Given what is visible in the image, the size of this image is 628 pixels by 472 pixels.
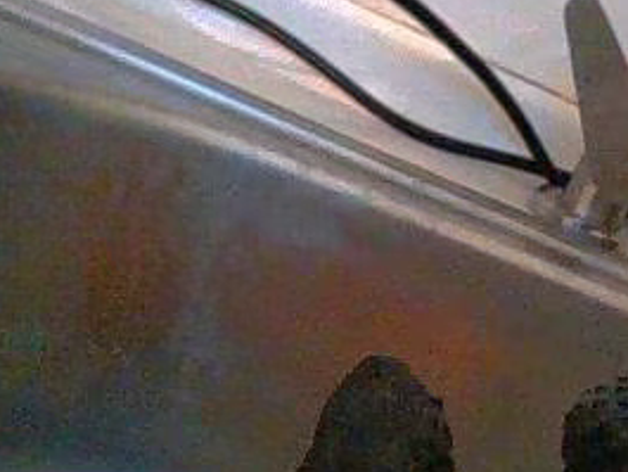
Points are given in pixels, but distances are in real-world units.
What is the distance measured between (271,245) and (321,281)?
0.067ft

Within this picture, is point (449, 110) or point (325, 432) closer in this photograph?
point (325, 432)

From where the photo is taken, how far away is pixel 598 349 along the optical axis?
32.5cm

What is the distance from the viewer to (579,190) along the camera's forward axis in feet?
1.15

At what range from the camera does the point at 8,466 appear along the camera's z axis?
1.104 ft

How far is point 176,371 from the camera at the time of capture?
1.100 feet

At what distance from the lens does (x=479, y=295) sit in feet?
1.06

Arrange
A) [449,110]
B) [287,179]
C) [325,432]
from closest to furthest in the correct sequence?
[325,432]
[287,179]
[449,110]

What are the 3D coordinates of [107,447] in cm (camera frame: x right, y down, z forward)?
(-7.3, 7.6, 34.4)

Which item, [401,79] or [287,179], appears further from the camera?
[401,79]

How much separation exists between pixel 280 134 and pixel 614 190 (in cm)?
11.8

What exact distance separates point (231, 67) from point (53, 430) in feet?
0.48

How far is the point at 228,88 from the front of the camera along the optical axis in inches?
13.38

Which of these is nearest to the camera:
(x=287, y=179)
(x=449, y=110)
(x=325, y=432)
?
(x=325, y=432)

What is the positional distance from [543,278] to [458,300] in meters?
0.03

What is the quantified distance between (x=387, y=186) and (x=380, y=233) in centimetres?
1.7

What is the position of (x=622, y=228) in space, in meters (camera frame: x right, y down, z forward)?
(0.127, -0.003, 0.381)

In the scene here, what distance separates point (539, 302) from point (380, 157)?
77 millimetres

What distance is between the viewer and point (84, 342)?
1.066 feet

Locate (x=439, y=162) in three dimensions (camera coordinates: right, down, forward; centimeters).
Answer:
(4.9, -2.8, 37.3)

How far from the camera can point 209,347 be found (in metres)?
0.33

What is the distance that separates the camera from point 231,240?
1.053 feet
